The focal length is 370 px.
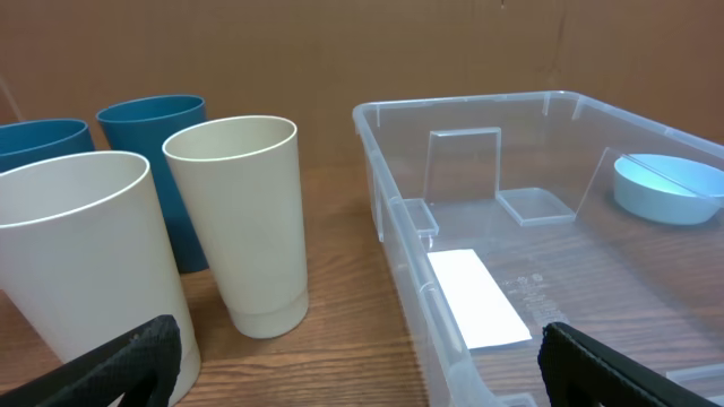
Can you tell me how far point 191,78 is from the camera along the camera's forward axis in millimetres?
532

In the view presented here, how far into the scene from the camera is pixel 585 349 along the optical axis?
0.08 metres

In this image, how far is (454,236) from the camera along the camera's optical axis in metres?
0.42

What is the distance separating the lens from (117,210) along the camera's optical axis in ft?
0.59

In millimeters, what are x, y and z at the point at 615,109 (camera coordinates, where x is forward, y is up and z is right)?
(401, 106, 278)

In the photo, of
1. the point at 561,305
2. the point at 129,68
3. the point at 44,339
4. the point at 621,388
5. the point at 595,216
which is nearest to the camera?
the point at 621,388

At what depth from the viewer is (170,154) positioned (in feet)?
0.74

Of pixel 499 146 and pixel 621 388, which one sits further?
pixel 499 146

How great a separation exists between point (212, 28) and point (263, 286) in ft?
1.32

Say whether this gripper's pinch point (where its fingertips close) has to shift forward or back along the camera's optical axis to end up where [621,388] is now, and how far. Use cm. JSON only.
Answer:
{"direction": "back", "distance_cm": 2.9}

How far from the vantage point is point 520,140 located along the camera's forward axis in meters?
0.45

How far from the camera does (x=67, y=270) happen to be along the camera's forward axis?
0.17 metres

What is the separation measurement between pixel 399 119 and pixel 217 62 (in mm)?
291

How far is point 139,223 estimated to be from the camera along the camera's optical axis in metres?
0.19

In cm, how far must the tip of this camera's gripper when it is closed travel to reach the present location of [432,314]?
7.5

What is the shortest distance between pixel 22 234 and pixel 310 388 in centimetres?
19.7

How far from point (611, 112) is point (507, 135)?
0.360 feet

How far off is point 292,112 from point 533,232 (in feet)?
1.26

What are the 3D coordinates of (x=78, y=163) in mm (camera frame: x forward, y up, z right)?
(229, 26, -180)

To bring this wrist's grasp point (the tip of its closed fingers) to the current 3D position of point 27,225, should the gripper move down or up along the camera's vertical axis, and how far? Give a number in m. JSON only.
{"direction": "up", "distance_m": 0.025}

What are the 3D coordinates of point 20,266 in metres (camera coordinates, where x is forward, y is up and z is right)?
(0.167, -0.028, -0.158)

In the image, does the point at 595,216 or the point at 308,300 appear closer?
the point at 308,300

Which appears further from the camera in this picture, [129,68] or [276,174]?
[129,68]

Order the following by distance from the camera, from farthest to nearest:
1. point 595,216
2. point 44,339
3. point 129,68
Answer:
point 129,68 → point 595,216 → point 44,339

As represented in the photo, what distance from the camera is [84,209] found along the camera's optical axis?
0.551 feet

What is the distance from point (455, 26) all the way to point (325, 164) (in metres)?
0.29

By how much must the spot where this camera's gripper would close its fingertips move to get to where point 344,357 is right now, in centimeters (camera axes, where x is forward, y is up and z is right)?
(19.5, -8.7, -1.4)
